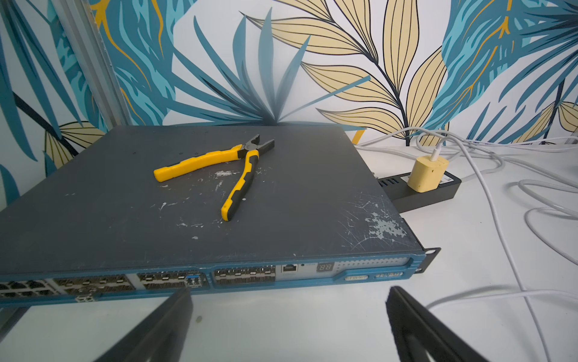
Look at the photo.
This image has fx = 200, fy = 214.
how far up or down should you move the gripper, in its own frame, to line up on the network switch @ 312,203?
You'd move 5 cm down.
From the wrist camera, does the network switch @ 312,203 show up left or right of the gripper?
Right for the network switch @ 312,203.
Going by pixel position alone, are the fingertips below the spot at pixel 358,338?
No.
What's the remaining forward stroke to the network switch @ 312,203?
Still 15 cm.
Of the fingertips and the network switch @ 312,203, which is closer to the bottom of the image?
The fingertips are nearer the bottom of the image than the network switch @ 312,203.
